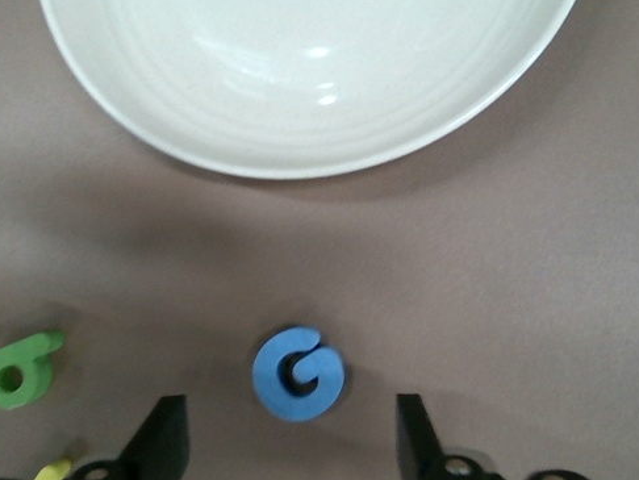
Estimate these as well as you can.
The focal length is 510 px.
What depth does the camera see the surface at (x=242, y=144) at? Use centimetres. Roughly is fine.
18 cm
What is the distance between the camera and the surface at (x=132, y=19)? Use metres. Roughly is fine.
0.19 m
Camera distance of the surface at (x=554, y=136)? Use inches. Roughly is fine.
7 in
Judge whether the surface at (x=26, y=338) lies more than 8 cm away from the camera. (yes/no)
yes
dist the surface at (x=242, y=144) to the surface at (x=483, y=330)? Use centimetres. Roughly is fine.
11 cm
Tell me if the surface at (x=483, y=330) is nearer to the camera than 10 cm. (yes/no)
no
